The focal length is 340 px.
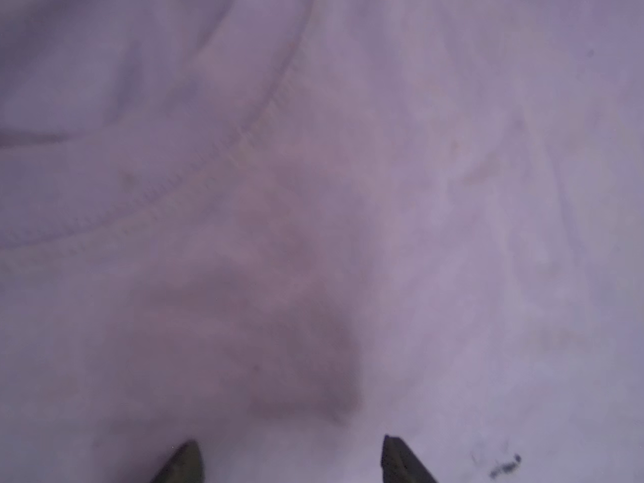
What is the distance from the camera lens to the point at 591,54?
170 millimetres

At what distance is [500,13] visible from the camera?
14.8cm

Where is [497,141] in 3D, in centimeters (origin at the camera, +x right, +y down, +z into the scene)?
(6.8, -3.6, 14.4)

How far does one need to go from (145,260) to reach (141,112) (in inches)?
1.51

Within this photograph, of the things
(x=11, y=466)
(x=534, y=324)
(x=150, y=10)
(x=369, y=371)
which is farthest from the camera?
(x=534, y=324)

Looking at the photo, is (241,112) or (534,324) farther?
(534,324)

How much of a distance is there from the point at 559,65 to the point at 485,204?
70mm

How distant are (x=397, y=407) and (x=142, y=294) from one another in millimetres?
92

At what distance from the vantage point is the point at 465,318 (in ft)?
0.438

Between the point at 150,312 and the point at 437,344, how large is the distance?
10.0 cm

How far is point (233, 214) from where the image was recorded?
0.100 m

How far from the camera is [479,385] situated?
0.442 ft

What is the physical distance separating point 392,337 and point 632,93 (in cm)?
16.5

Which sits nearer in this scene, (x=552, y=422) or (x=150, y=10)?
(x=150, y=10)

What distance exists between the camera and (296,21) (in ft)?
0.368

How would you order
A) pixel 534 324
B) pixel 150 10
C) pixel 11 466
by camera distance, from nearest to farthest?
pixel 11 466
pixel 150 10
pixel 534 324

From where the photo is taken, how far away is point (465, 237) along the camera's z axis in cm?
13.5

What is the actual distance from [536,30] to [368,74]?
0.084 m

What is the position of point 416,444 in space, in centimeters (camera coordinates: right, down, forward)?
(3.4, 6.9, 12.2)

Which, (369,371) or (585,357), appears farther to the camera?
(585,357)

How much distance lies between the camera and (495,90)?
14.5 centimetres

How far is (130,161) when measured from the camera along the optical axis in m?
0.090

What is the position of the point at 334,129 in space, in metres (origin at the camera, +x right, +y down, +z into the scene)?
(0.003, -0.034, 0.116)
